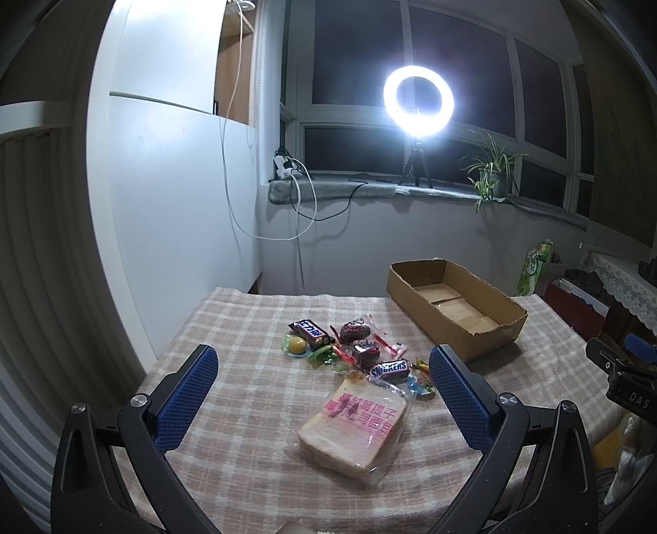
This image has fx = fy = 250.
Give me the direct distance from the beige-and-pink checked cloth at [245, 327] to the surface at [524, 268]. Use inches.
Approx. 42.4 in.
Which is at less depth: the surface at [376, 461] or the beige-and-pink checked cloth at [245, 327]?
The surface at [376, 461].
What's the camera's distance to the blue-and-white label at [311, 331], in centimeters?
Approx. 36.7 cm.
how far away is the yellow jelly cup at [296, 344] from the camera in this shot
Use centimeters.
Approx. 34.8 cm.
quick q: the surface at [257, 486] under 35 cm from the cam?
Yes.
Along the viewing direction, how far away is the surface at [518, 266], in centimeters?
Approx. 83.8 cm.
